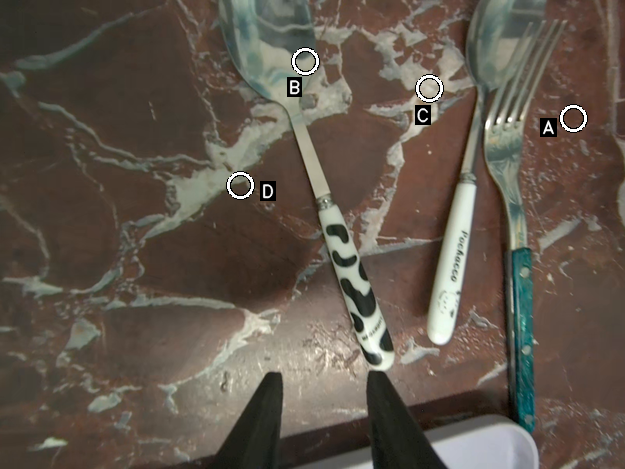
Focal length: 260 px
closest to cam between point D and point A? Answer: point D
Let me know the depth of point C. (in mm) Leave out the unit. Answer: 131
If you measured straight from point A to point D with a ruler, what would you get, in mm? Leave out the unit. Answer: 194
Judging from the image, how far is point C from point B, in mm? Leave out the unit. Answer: 65
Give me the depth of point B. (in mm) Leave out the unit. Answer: 111
